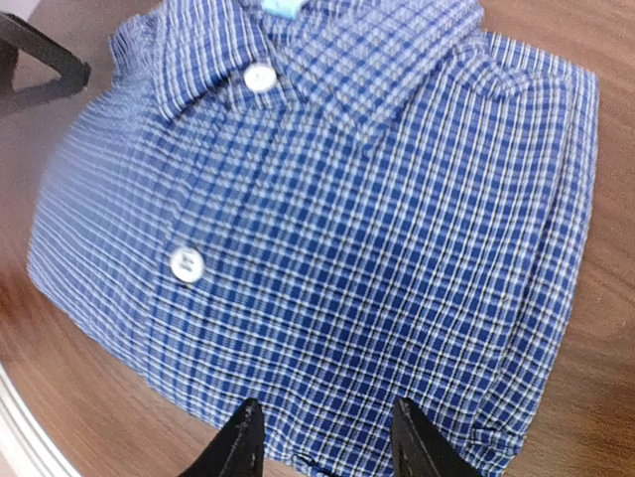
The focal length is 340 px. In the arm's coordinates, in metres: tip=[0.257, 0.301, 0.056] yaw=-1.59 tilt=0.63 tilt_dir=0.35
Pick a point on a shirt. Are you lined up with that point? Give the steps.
Shirt: pixel (375, 208)
Where the gripper would land if lowered vertically: (342, 397)
Offset right in the image ≈ 0.014 m
Offset up in the image ≈ 0.067 m
Image right, in the arm's axes = (cos(yaw), sin(yaw)) = (cos(-1.59), sin(-1.59)) = (-0.019, -1.000)
Image up, in the arm's axes = (-sin(yaw), cos(yaw)) = (1.000, -0.019)
Move = offset right · image right + offset up · image up = 0.014 · (-0.019, -1.000) + 0.067 · (1.000, -0.019) = (0.067, -0.015) m
New position = tip + move = (0.257, 0.301) + (0.067, -0.015) = (0.324, 0.286) m
Length of the move = √(0.067² + (-0.015)²) = 0.069 m
Lined up (within 0.02 m)? 0.069 ≥ 0.02, so no
